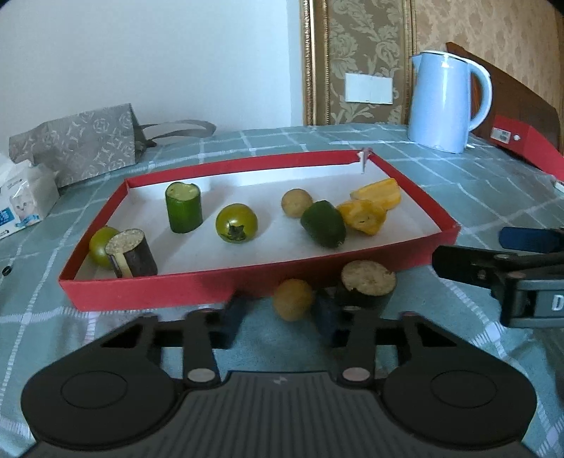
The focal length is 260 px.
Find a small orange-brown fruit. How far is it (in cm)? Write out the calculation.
Position in the image: (293, 298)
Opposite edges: (278, 314), (308, 284)
Size in pixels = √((308 − 278)² + (314 − 284)²) = 42 px
Actual size ≈ 2.5 cm
Distance from the camera = focal length × actual size ÷ size in pixels = 260 × 2.5 ÷ 42 = 15.5 cm
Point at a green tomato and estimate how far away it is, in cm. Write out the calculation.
Position in the image: (236, 223)
Opposite edges: (215, 223), (257, 221)
Size in pixels = √((257 − 215)² + (223 − 221)²) = 42 px
Actual size ≈ 3.4 cm
Distance from the camera = focal length × actual size ÷ size in pixels = 260 × 3.4 ÷ 42 = 21.0 cm
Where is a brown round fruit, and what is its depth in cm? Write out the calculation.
Position in the image: (297, 203)
Opposite edges: (285, 213), (305, 191)
Size in pixels = √((305 − 285)² + (213 − 191)²) = 30 px
Actual size ≈ 2.9 cm
Distance from the camera = focal length × actual size ÷ size in pixels = 260 × 2.9 ÷ 30 = 25.1 cm
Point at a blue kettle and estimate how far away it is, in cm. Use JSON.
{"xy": [446, 102], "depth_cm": 44.4}
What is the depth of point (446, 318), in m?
0.150
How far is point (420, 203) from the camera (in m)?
0.235
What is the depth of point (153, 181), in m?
0.295
